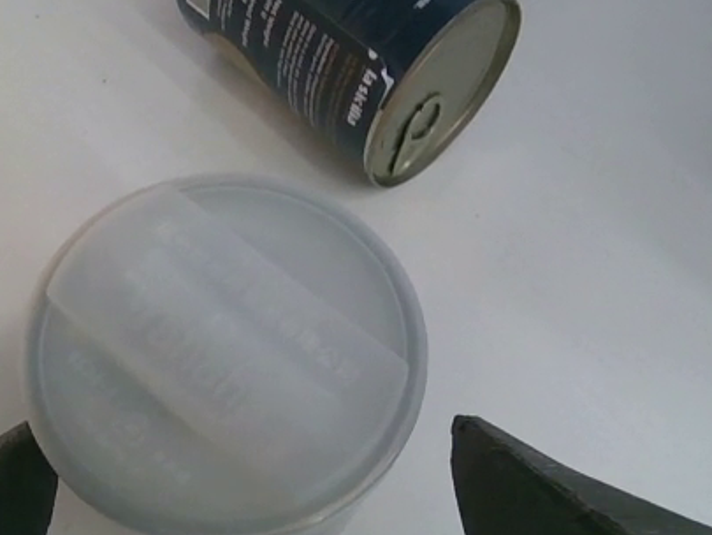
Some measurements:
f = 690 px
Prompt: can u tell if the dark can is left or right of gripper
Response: Right

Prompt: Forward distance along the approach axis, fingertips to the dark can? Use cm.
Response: 13.0 cm

